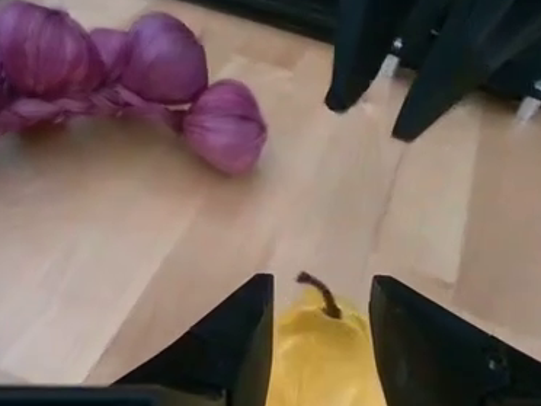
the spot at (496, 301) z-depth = 9.3 inches
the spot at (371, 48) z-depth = 6.4 inches
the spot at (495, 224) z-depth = 10.7 inches
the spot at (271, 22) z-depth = 15.8 inches
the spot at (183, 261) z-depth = 9.4 inches
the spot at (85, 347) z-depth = 8.0 inches
